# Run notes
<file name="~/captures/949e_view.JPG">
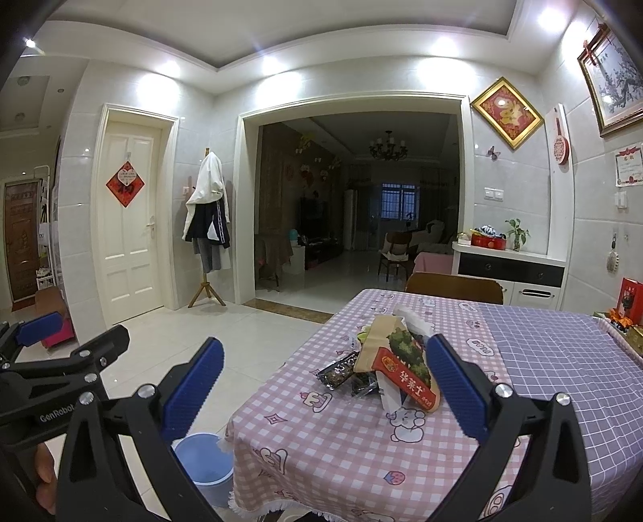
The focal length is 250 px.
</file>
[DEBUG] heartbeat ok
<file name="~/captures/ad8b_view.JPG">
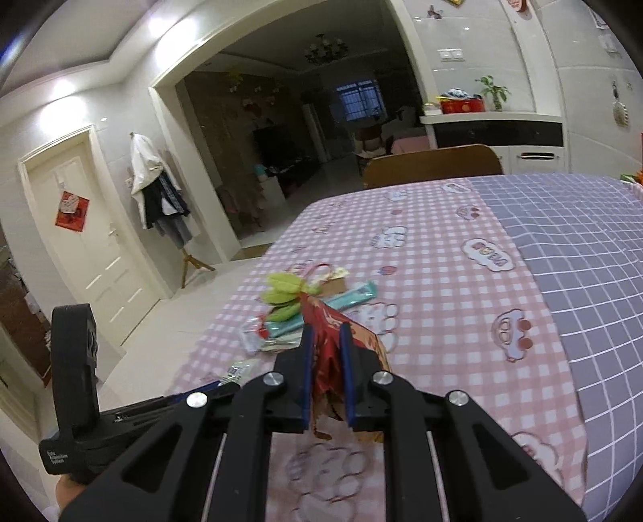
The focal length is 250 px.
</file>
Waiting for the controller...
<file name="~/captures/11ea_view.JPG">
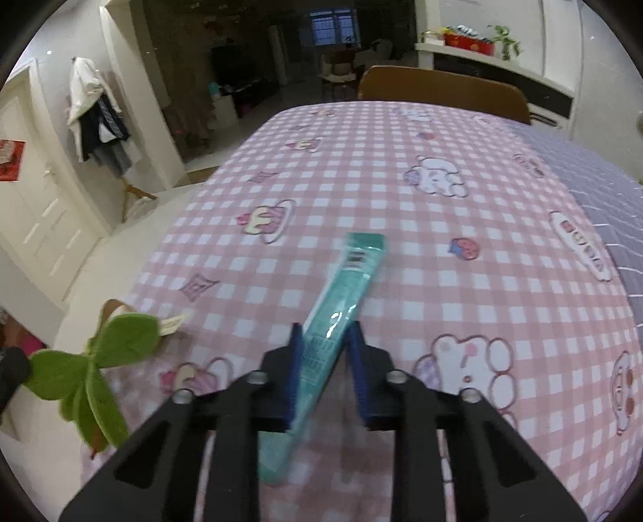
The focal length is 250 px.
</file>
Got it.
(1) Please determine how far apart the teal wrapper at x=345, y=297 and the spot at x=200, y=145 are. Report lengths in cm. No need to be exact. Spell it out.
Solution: three hundred one centimetres
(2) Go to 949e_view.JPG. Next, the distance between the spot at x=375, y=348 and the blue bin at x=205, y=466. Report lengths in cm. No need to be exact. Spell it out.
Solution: ninety-three centimetres
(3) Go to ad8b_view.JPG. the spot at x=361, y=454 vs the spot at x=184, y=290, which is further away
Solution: the spot at x=184, y=290
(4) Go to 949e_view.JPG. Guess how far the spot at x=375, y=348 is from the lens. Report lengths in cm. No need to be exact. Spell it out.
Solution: thirty-three centimetres
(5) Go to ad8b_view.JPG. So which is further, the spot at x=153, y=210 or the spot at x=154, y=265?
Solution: the spot at x=154, y=265
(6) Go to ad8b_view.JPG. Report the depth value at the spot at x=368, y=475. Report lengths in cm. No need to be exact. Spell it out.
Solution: fourteen centimetres
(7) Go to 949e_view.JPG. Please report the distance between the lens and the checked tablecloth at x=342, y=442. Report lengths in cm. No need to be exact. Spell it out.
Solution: twenty-eight centimetres
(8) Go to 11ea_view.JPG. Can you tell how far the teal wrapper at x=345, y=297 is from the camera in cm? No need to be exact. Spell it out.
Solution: fourteen centimetres
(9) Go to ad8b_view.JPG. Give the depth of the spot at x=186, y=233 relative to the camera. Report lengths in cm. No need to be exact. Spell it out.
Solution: two hundred four centimetres
